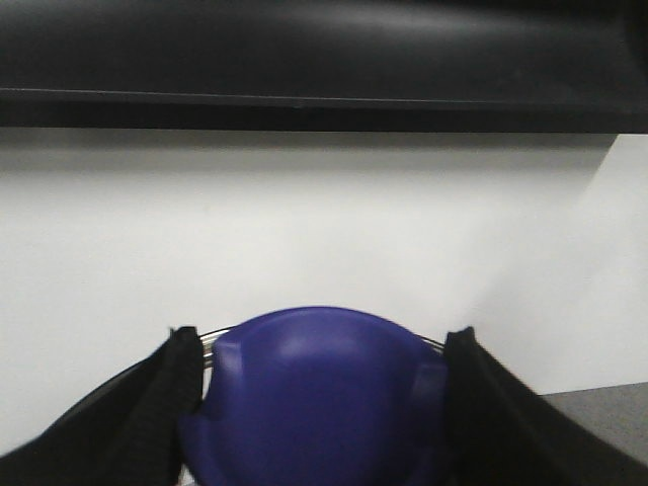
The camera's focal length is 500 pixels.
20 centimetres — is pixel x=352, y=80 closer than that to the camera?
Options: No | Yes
No
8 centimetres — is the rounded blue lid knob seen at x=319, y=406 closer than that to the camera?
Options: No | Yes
No
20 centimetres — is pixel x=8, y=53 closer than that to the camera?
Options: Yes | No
No
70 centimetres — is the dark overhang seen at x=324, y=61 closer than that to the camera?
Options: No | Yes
Yes
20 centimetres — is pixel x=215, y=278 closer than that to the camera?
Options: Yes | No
No
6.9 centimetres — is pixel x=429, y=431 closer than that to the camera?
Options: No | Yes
No
